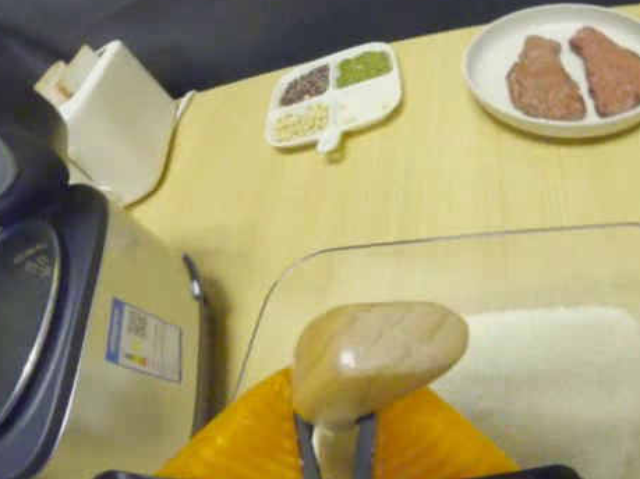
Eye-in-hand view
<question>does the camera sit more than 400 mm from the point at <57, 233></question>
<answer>no</answer>
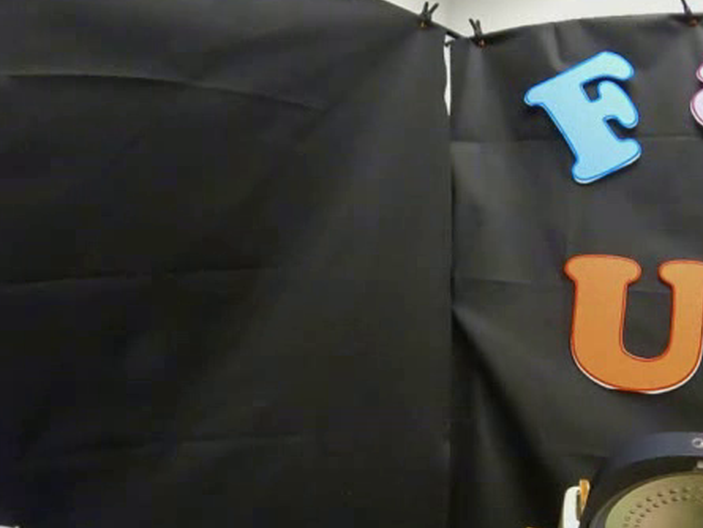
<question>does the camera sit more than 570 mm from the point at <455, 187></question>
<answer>yes</answer>
